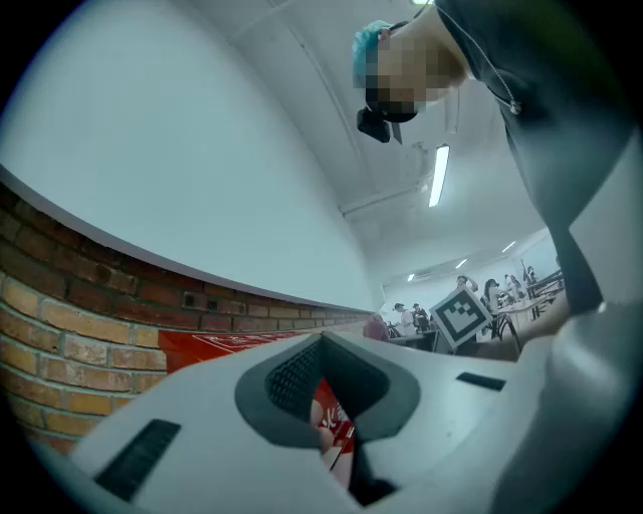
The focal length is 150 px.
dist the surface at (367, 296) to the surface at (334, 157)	2.070 metres
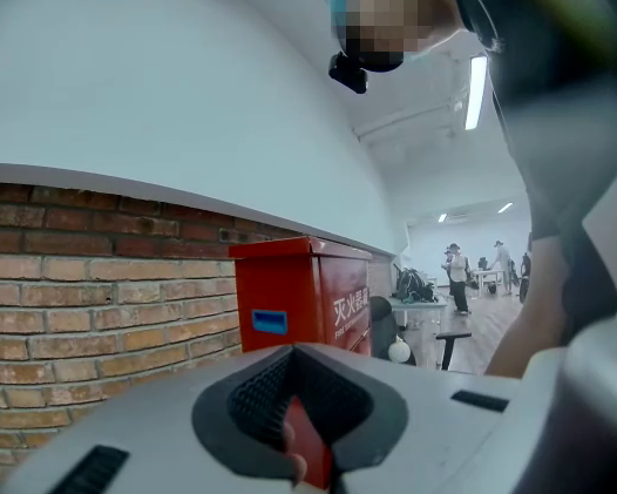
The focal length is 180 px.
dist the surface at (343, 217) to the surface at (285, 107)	0.695 metres
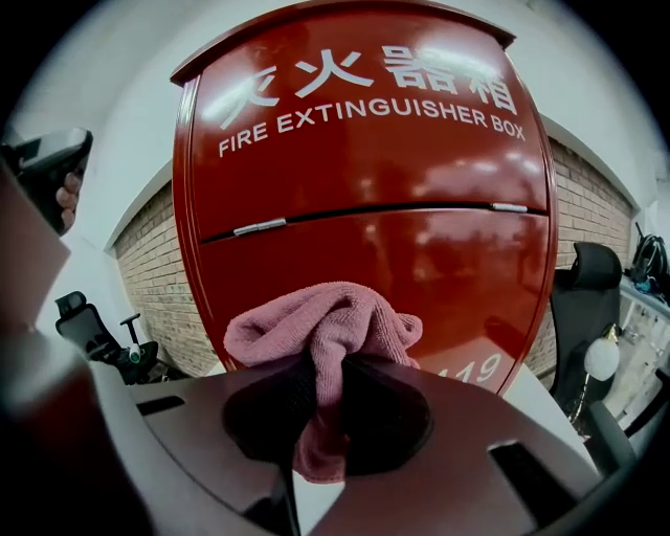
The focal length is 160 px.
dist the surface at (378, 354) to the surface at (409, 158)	0.113 metres
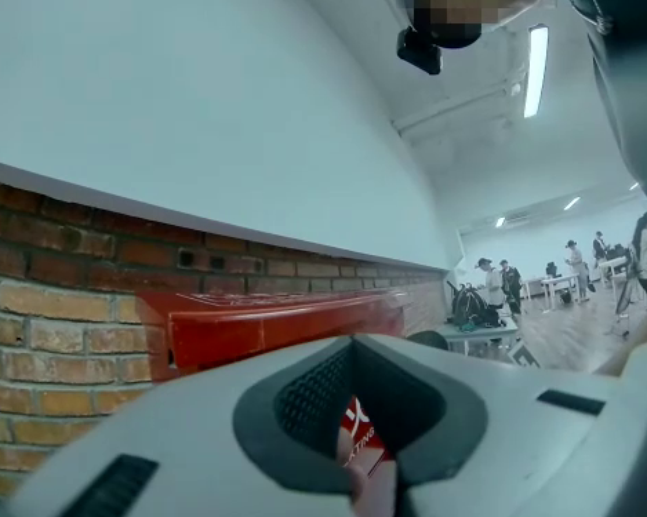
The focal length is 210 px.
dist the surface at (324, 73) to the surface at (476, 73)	1.712 metres
